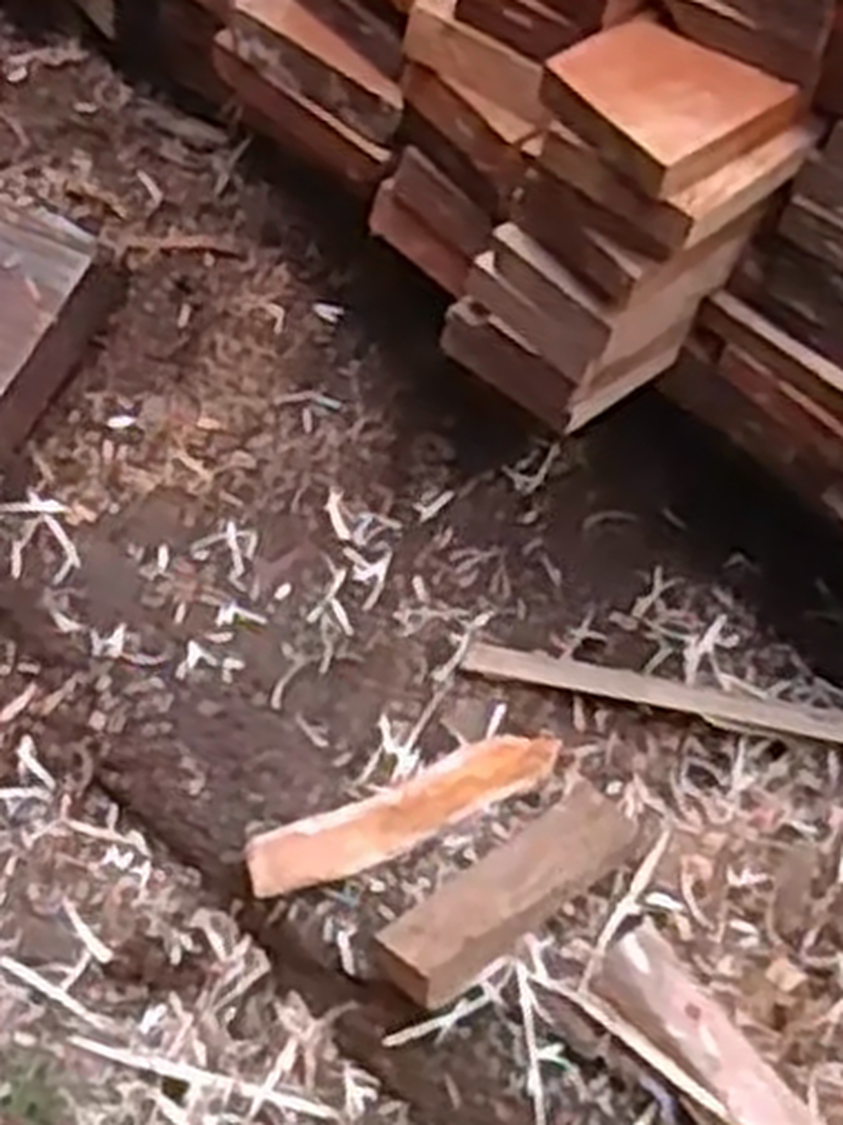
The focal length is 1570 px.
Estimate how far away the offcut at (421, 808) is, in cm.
120.8
